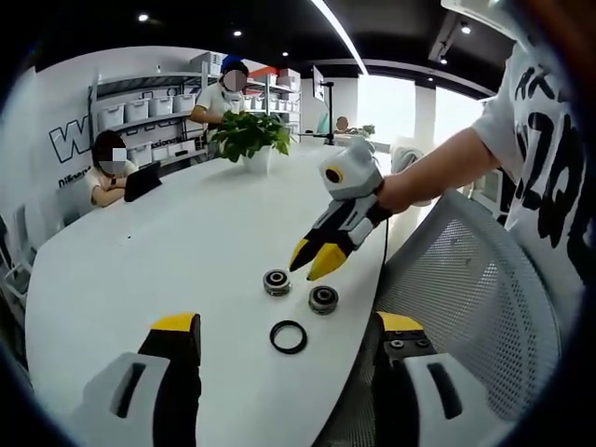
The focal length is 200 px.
Operator: I want to know how far pixel column 204, row 268 is from the camera. Answer in a sentence.
Robot: The estimated depth of pixel column 204, row 268 from the camera is 13 in.
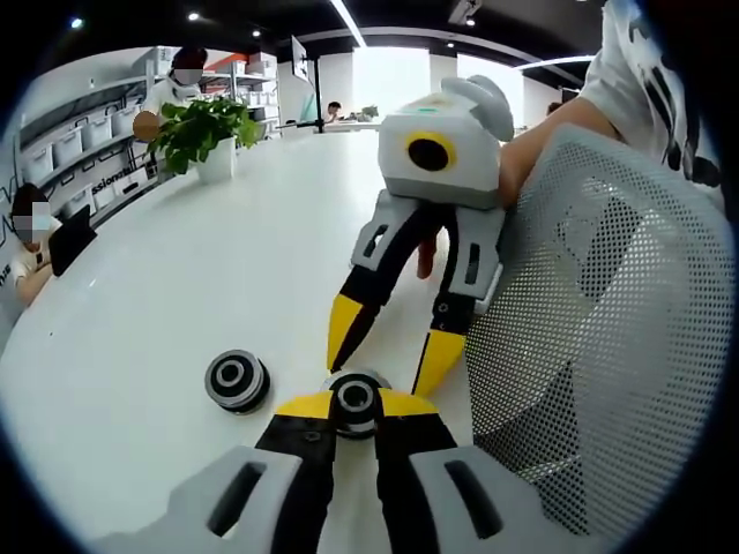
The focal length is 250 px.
Operator: I want to know how far pixel column 390, row 204 is from the camera. Answer in a sentence.
Robot: The estimated depth of pixel column 390, row 204 from the camera is 6 in.
